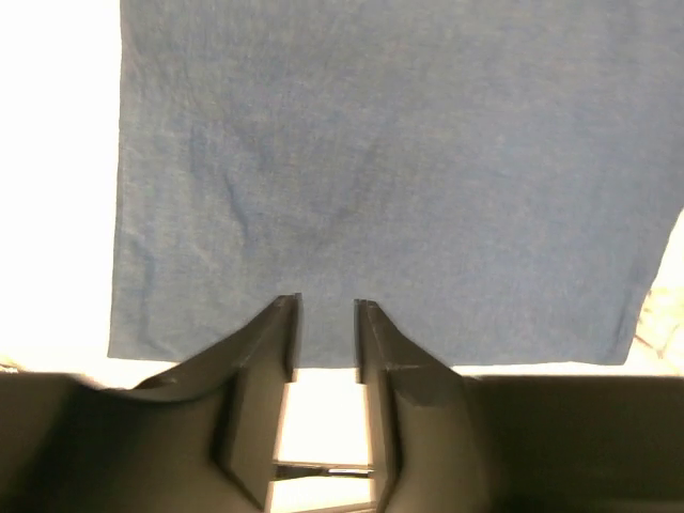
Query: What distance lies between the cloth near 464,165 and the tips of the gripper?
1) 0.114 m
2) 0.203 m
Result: 2) 0.203 m
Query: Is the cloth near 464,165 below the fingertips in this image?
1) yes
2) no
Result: 2) no
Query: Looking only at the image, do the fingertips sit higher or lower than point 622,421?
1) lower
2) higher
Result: 2) higher
